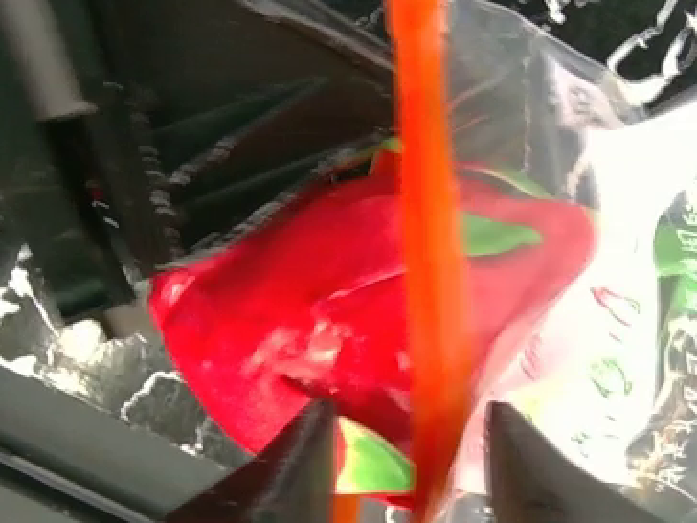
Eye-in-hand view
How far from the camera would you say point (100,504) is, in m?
about 0.278 metres

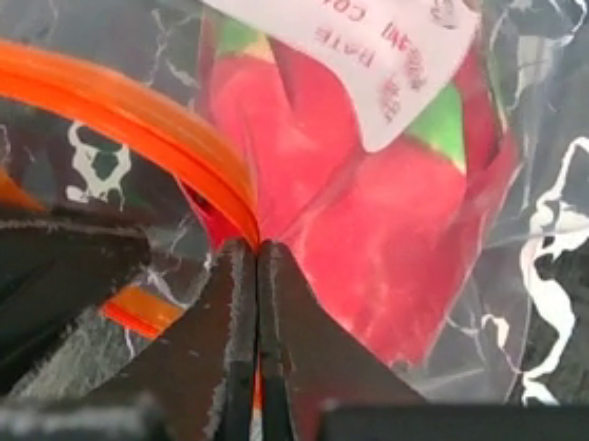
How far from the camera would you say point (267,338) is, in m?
about 0.101 metres

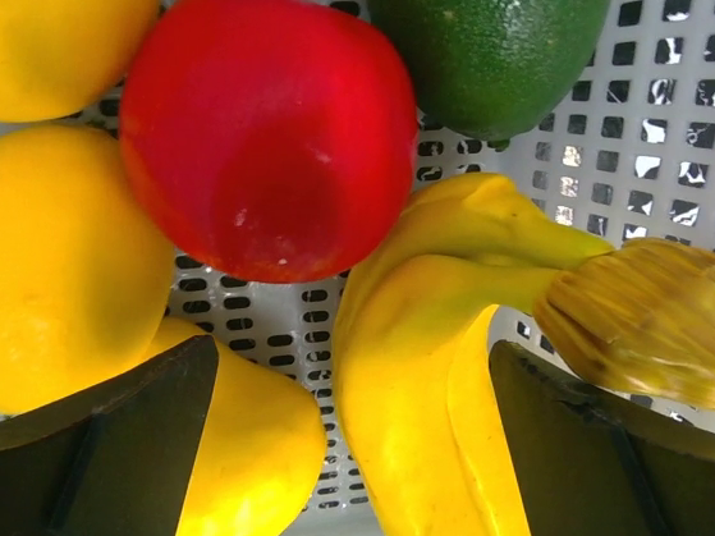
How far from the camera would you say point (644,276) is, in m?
about 0.110 metres

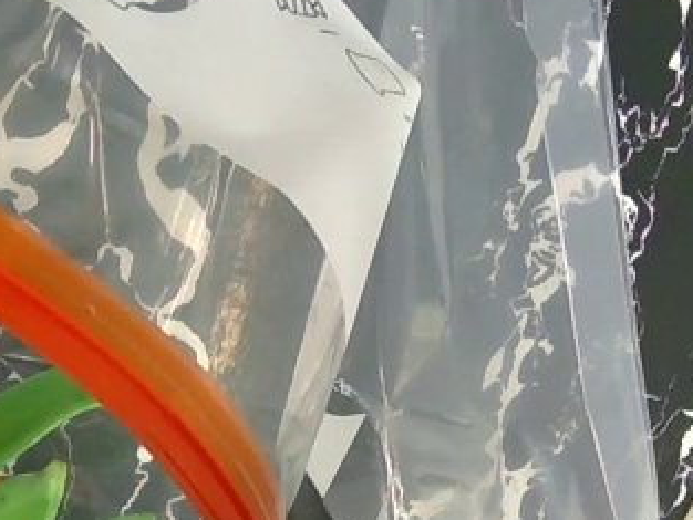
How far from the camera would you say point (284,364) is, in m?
about 0.270 metres

